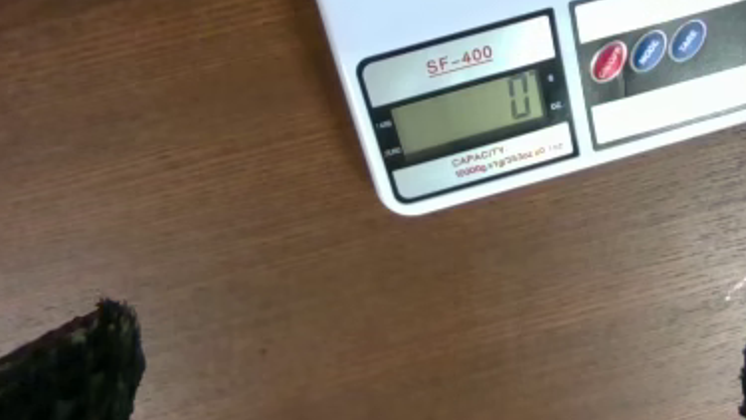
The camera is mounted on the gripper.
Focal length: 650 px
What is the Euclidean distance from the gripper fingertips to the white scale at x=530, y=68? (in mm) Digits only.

139

